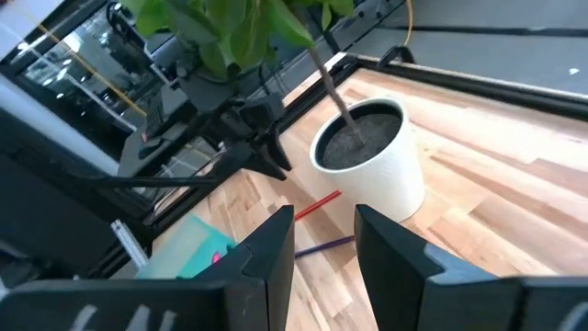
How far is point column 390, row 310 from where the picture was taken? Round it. 8 centimetres.
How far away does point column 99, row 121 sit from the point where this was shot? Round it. 350 centimetres.
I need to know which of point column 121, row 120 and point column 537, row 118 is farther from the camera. Point column 121, row 120.
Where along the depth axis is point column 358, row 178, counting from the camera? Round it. 34 centimetres.
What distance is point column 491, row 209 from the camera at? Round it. 36 centimetres.
